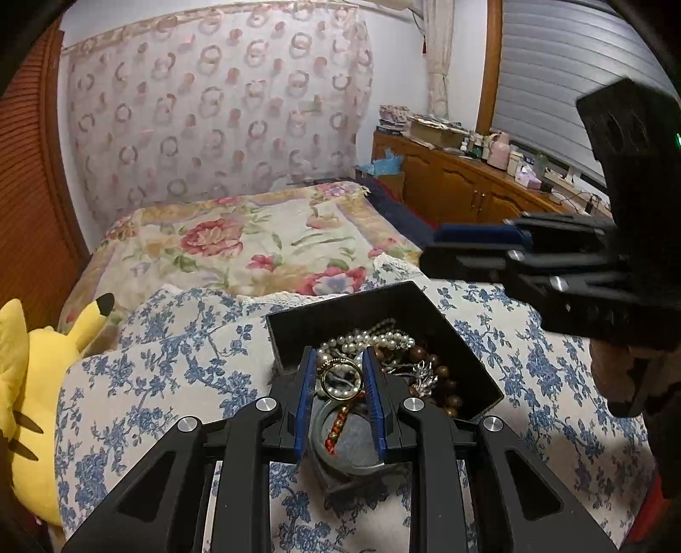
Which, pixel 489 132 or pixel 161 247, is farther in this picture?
pixel 489 132

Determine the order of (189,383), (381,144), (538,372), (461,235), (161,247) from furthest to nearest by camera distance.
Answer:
(381,144) → (161,247) → (538,372) → (189,383) → (461,235)

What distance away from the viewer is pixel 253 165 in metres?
1.708

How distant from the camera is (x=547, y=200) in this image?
958 millimetres

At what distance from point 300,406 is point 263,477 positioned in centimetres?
3.1

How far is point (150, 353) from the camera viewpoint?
20.4cm

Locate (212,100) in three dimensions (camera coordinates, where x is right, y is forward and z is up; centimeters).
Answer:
(-86.0, 126.3, 127.7)

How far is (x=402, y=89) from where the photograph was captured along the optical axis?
5.617 ft

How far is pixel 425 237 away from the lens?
97.7cm

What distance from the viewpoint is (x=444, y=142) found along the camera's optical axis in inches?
55.55

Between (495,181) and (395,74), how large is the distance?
134.6cm

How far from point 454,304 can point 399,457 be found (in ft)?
0.830

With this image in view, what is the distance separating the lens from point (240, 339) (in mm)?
232

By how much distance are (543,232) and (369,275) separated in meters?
0.610

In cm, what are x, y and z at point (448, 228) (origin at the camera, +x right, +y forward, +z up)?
(6.3, 14.1, 3.6)

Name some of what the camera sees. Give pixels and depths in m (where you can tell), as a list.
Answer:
- gold ring (340,378)
- blue-flowered cover (170,374): 0.194 m
- black box (340,310): 0.208 m
- blue-flowered white quilt (170,348): 0.212 m

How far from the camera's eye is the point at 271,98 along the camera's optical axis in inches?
56.46

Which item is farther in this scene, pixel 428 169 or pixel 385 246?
pixel 428 169
